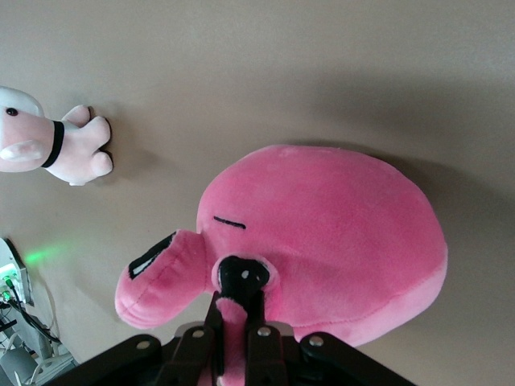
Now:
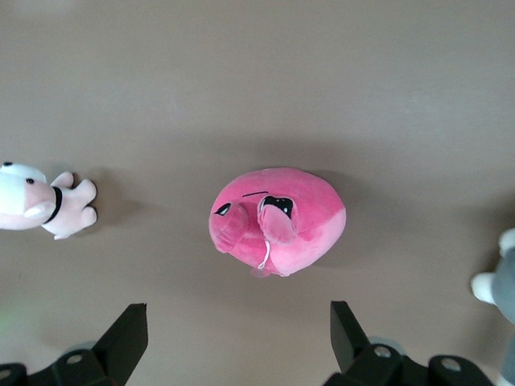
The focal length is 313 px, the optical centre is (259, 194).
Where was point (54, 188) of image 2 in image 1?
[55, 124]
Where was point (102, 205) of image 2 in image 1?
[118, 151]
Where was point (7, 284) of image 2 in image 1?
[49, 220]
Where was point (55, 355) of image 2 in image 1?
[87, 301]
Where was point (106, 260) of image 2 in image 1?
[123, 218]
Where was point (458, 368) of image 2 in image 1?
on the gripper
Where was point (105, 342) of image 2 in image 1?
on the gripper
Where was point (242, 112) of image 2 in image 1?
[299, 17]
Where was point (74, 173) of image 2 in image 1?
[90, 107]
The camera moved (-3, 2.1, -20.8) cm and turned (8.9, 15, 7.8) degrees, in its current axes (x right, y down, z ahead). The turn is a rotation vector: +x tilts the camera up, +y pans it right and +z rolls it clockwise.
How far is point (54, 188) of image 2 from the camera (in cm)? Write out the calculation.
Match in image 1: (55, 124)
Lens distortion: small
With the camera's turn undone = (55, 124) rotated by (-8.9, -15, -7.8) degrees = (-91, 204)
Shift in x = -91 - 54 = -145 px
Pixels from centre = -91 - 259 = -350 px
Depth = (focal length * move right - pixels from centre * move ahead) / shift = (313 * (-3) - (-350) * (-20.8)) / (-145) = (-939 - 7280) / (-145) = -8219 / (-145) = 56.7 cm
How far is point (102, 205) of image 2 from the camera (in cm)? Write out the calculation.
Match in image 1: (118, 151)
Lens distortion: small
With the camera's turn undone = (118, 151) rotated by (-8.9, -15, -7.8) degrees = (2, 226)
Shift in x = 2 - 102 = -100 px
Pixels from centre = 2 - 259 = -257 px
Depth = (focal length * move right - pixels from centre * move ahead) / shift = (313 * (-3) - (-257) * (-20.8)) / (-100) = (-939 - 5345.6) / (-100) = -6284.6 / (-100) = 62.8 cm
